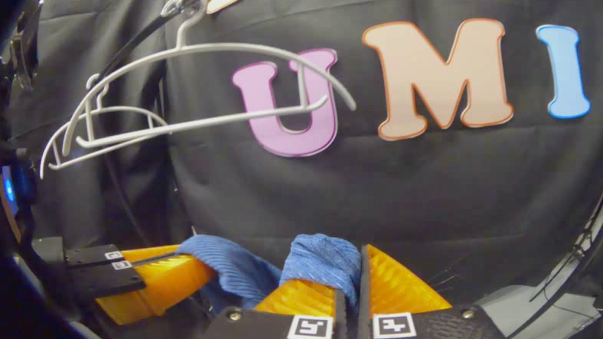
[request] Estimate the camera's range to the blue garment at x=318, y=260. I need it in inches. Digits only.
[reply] 4.6
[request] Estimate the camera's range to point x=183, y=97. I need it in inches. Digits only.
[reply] 28.0
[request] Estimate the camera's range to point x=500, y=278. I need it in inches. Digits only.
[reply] 23.5
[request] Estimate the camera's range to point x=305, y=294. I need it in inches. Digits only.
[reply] 3.7
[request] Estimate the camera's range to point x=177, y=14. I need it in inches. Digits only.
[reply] 8.5
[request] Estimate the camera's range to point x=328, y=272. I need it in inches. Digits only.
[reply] 4.2
